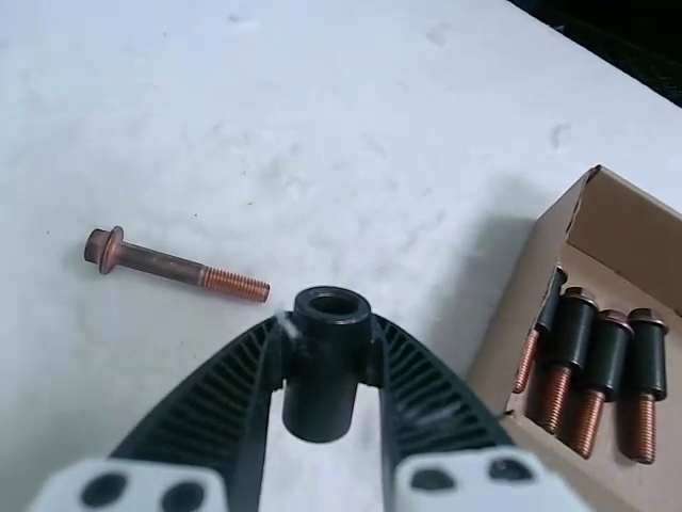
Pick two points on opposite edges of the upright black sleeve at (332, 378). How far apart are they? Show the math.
Real span ≈ 4.2 cm
Edges: (328, 287), (335, 439)
Span in pixels = √((335 - 328)² + (439 - 287)²) = 152 px
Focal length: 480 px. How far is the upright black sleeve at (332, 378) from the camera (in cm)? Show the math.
Distance from the camera = focal length · real span / span in pixels = 480 · 4.2 / 152 = 13.3 cm
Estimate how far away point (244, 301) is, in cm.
20.9
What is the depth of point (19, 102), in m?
0.233
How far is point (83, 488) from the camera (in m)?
0.071
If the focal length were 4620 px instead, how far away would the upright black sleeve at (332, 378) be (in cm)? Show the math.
Distance from the camera = focal length · real span / span in pixels = 4620 · 4.2 / 152 = 127.7 cm
